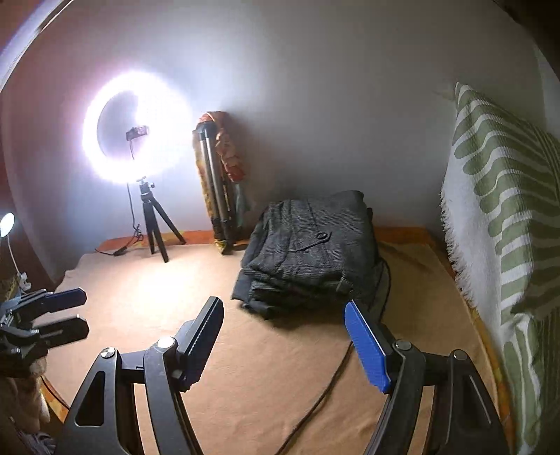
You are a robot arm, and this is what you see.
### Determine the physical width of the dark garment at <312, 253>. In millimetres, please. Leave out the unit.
240

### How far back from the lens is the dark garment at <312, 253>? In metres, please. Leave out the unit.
0.343

